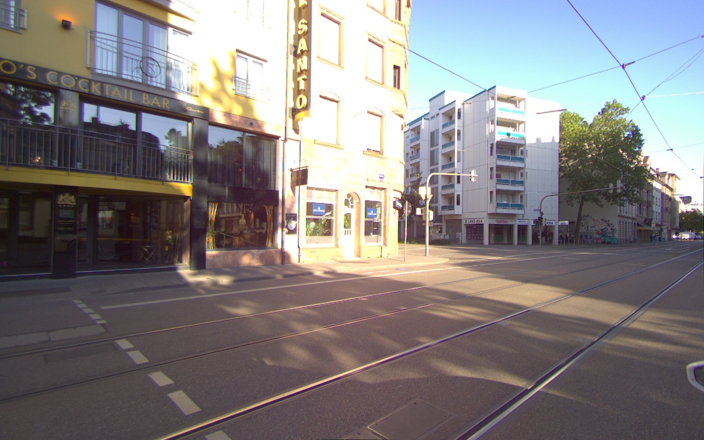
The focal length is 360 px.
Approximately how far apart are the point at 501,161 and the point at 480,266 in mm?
32582

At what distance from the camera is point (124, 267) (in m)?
10.8

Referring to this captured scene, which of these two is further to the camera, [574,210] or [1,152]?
[574,210]

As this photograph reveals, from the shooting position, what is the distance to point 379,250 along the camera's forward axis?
1860 cm

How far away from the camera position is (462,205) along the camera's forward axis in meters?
47.7

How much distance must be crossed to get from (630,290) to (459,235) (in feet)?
130

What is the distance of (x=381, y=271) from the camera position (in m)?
12.6

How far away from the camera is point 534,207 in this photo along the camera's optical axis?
38.8 meters

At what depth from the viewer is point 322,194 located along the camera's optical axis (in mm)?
16453

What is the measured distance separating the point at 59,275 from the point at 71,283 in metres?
1.11

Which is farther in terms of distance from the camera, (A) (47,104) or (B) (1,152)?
(A) (47,104)

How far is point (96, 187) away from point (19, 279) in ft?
10.7

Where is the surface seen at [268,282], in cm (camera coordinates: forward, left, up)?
(986, 235, -156)

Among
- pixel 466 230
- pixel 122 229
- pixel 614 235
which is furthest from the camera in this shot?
pixel 614 235

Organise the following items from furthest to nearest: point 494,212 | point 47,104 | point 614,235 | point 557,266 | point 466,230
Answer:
point 614,235 > point 466,230 > point 494,212 > point 557,266 > point 47,104

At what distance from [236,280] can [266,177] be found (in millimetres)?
5296

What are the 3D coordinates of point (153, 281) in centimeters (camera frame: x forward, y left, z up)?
(928, 518, -144)

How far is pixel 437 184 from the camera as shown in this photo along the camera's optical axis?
168 ft

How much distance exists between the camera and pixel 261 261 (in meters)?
13.9

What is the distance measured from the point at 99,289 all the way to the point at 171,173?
4294mm

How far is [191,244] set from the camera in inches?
474

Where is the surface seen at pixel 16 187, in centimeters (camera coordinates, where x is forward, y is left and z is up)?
(1075, 1006, 100)
